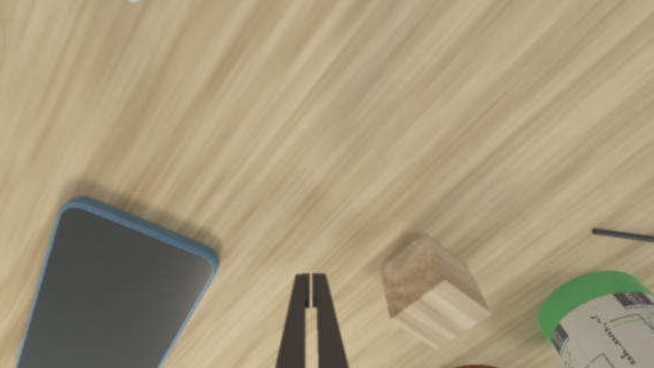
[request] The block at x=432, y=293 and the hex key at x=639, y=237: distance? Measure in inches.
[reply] 4.4 inches
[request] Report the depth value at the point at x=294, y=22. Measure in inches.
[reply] 5.2 inches
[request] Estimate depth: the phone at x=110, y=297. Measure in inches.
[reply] 7.4 inches
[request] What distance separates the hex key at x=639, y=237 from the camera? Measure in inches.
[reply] 7.2 inches
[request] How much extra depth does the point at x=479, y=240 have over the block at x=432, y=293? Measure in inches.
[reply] 1.1 inches
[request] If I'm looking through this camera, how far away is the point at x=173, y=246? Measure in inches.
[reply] 6.8 inches
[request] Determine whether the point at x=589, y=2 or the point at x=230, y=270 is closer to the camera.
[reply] The point at x=589, y=2
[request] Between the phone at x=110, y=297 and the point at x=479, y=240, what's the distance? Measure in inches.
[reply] 7.5 inches
